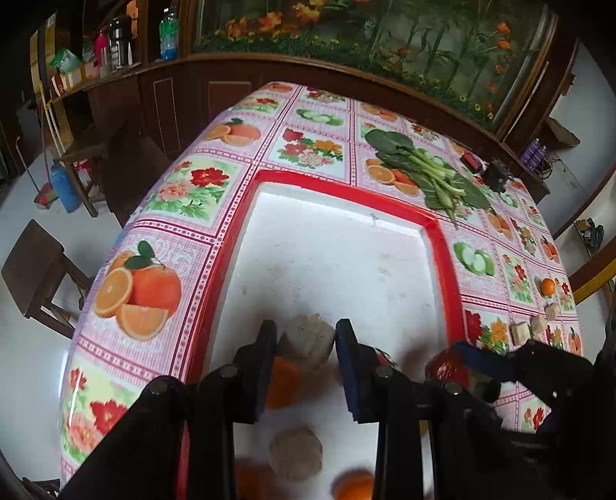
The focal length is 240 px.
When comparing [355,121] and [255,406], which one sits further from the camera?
[355,121]

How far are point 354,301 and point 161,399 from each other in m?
0.161

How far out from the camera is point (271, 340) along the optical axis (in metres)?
0.106

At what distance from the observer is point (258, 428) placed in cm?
12.8

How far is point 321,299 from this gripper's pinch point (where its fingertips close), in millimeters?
59

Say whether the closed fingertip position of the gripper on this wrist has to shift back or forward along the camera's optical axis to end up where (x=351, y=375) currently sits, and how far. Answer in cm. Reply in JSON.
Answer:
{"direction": "back", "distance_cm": 5.2}

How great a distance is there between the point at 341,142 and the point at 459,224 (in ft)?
0.714

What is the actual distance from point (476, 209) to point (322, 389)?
38.2cm

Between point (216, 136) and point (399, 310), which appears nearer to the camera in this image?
point (399, 310)

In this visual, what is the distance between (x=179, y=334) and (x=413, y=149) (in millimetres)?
405

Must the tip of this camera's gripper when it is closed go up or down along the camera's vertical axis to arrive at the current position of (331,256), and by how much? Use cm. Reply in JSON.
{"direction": "up", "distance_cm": 4.2}

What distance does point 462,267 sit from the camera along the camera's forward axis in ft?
0.800

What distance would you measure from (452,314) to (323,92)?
506mm

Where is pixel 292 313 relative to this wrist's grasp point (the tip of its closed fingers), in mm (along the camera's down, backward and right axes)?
(2, -47, -10)

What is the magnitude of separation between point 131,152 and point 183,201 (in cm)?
84.2

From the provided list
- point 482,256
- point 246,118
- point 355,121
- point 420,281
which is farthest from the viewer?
point 355,121

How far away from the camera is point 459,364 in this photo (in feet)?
0.413

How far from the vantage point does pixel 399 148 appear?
33.4 cm

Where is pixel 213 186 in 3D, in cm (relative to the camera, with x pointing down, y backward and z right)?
(-8.1, -22.3, -9.5)

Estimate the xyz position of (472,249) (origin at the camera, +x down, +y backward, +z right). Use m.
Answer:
(-0.021, -0.265, 0.230)

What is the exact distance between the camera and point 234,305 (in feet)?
0.561

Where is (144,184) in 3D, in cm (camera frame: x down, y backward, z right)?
(-26.2, -60.8, -52.0)

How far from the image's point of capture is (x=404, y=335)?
185 millimetres

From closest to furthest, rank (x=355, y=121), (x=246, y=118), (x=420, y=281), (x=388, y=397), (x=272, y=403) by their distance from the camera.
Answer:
(x=388, y=397) → (x=272, y=403) → (x=420, y=281) → (x=246, y=118) → (x=355, y=121)

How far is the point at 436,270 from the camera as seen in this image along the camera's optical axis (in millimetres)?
220

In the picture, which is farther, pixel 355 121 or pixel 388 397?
pixel 355 121

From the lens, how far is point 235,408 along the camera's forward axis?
2.63 inches
